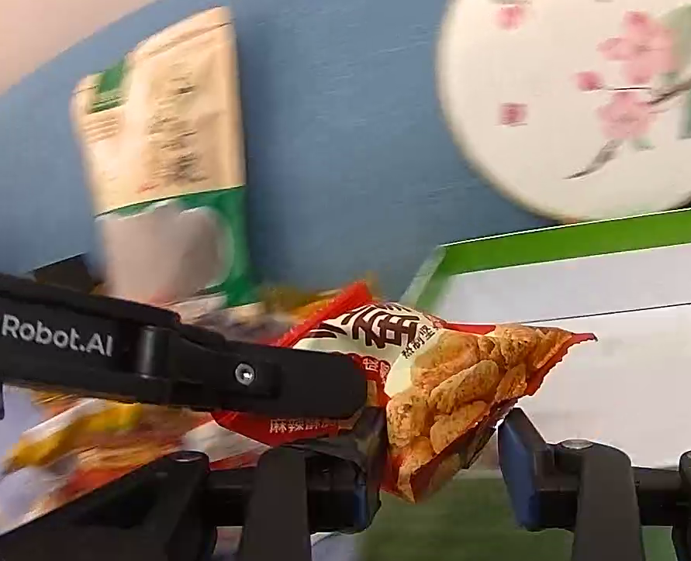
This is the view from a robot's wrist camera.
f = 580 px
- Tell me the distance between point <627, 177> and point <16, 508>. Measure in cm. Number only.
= 47.9
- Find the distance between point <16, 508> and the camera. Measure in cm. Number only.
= 34.9
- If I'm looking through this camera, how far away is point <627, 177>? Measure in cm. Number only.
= 32.8
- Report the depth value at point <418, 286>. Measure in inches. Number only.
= 13.8
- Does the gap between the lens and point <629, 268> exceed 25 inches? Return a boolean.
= false
